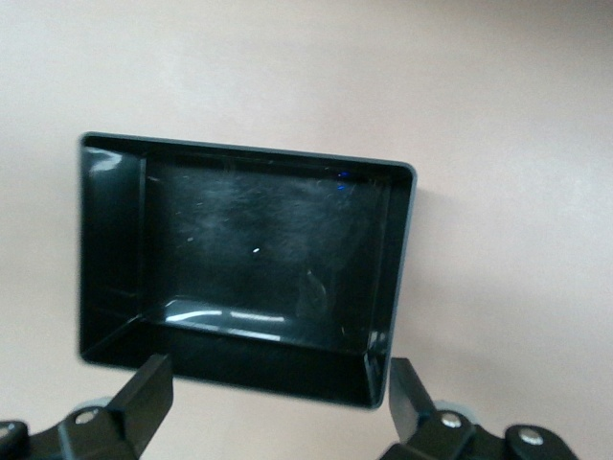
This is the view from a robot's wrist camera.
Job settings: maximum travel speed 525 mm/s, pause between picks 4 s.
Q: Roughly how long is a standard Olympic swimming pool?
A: An Olympic swimming pool is 50 metres long.
Q: Is the box at (240, 149) at less than 150 millimeters from the camera? Write 1 for yes and 0 for no.
A: 0
Q: Quick one: the point at (485, 298) or the point at (34, 321), which is farther out from the camera?
A: The point at (34, 321).
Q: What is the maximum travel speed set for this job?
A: 525 mm/s
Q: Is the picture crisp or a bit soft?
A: A bit soft and grainy.
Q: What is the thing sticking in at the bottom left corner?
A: It looks like one of the gripper's black fingers, with metal screws in it.
Q: How much distance separates the camera from the point at (189, 323)? Roughly is fine.
A: Depth: 475 millimeters.
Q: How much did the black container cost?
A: I can't tell its price from a photo.
